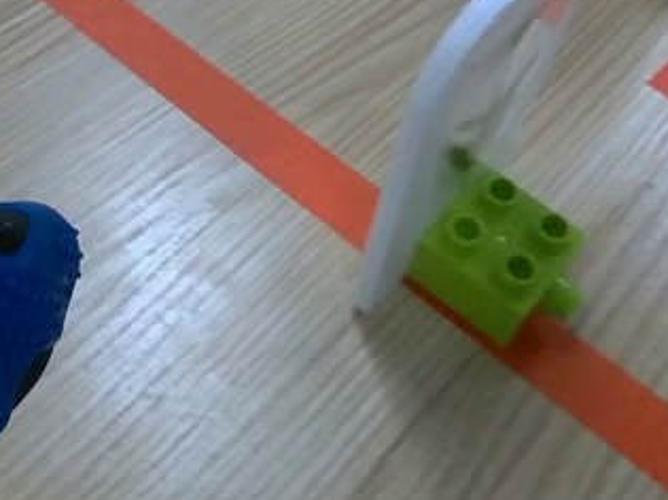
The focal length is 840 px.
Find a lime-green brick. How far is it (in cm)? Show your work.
Position in the image: (497, 251)
Edges: (440, 217), (573, 312)
Size in the image = √((573 - 440)² + (312 - 217)²) = 163 px
Actual size ≈ 4.1 cm
Distance = focal length · actual size / size in the image = 840 · 4.1 / 163 = 21.1 cm
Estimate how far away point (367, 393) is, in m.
0.204
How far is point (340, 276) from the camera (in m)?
0.222
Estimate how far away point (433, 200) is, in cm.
19.4
